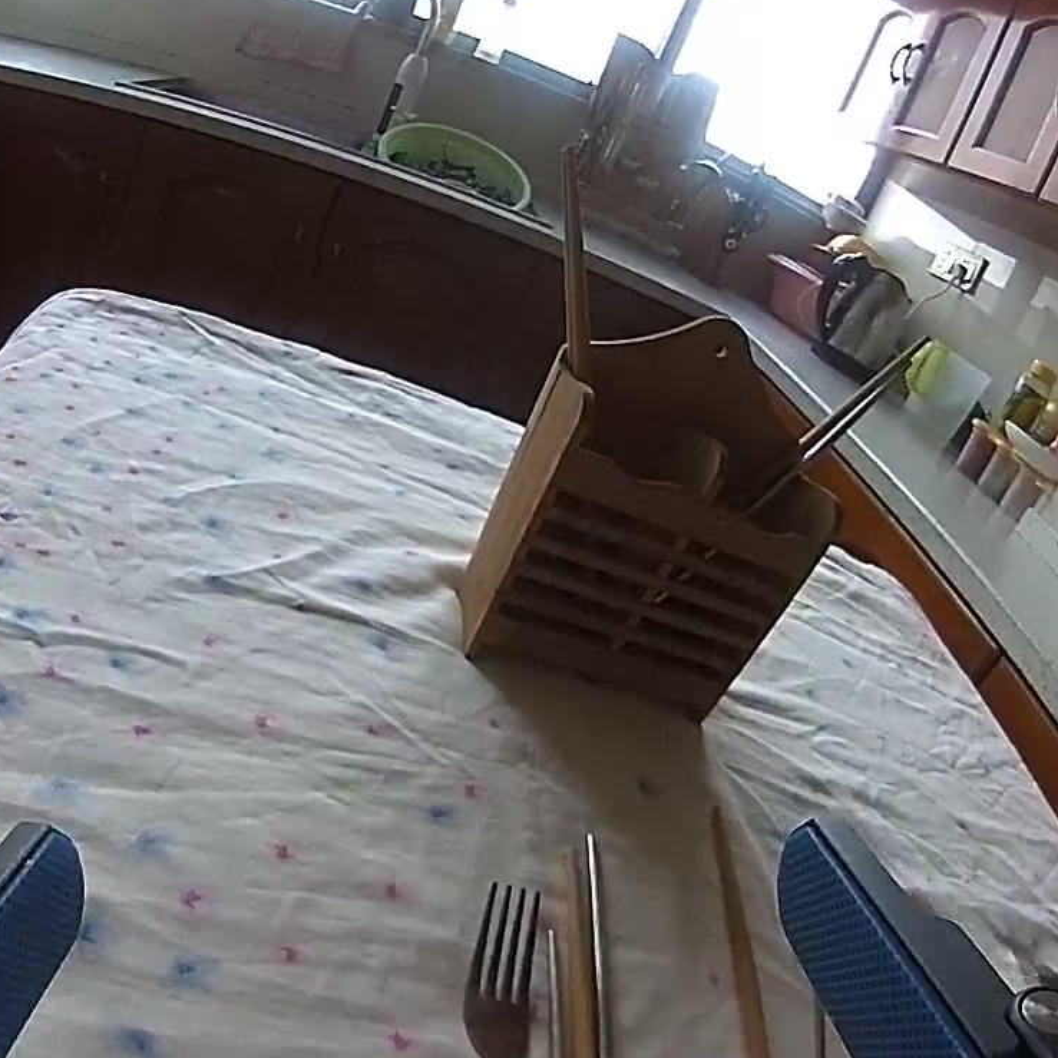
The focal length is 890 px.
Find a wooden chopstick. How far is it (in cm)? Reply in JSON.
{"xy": [723, 855], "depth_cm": 36.9}
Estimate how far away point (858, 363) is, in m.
1.546
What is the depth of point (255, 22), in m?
1.650
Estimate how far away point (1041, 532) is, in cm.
101.6
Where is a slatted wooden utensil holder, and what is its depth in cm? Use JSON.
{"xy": [620, 571], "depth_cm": 40.3}
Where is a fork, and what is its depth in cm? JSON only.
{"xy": [508, 921], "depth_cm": 28.9}
